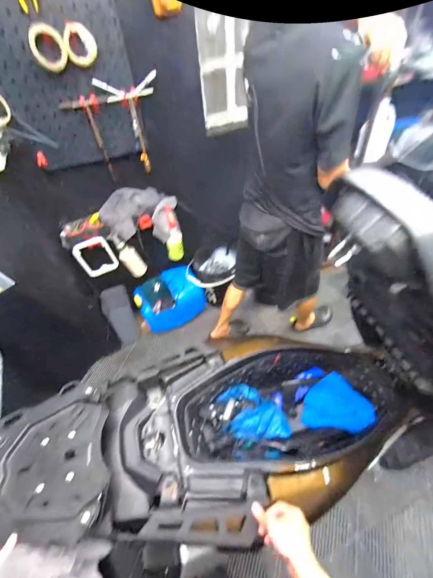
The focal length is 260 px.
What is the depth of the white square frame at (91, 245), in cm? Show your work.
Edges: (85, 240), (105, 274)
Real size ~ 21.0 cm
Size in pixels = sqrt((105 - 85)**2 + (274 - 240)**2) = 39 px
Distance = focal length * real size / size in pixels = 260 * 21.0 / 39 = 140.0 cm
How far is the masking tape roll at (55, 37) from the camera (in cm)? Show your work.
Edges: (36, 22), (60, 73)
Real size ~ 18.1 cm
Size in pixels = sqrt((60 - 36)**2 + (73 - 22)**2) = 56 px
Distance = focal length * real size / size in pixels = 260 * 18.1 / 56 = 84.0 cm
